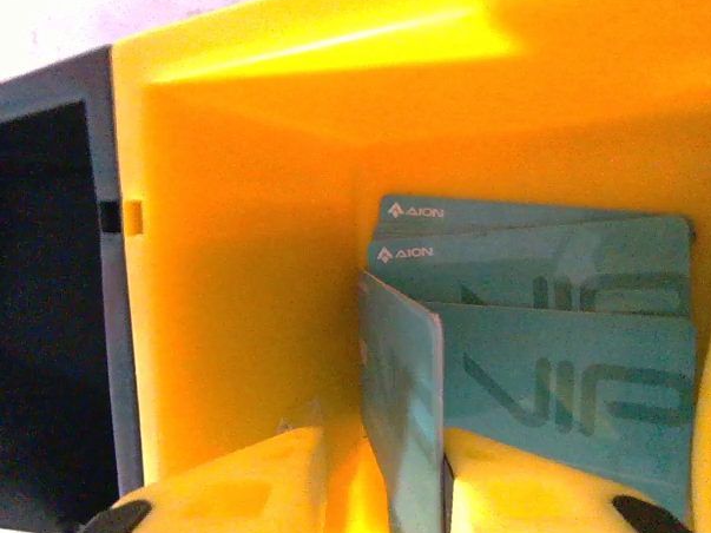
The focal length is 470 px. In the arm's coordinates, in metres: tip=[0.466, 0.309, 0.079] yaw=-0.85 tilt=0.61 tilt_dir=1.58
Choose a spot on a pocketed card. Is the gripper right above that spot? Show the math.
Pocketed card: at (627, 265)
Where the gripper would land: (401, 432)
Gap right in the image: about 0.043 m
Gap up in the image: about 0.035 m
Image right, in the arm's axes = (cos(yaw), sin(yaw)) = (cos(-0.85), sin(-0.85)) = (0.660, -0.751)
Image up, in the arm's axes = (-sin(yaw), cos(yaw)) = (0.751, 0.660)
Move = gap right * image right + gap up * image up = 0.043 * (0.660, -0.751) + 0.035 * (0.751, 0.660) = (0.055, -0.009) m
New position = tip + move = (0.466, 0.309) + (0.055, -0.009) = (0.521, 0.300) m
Distance to move = sqrt(0.055^2 + (-0.009)^2) = 0.056 m
Lined up (within 0.02 m)? 0.056 >= 0.02, so no
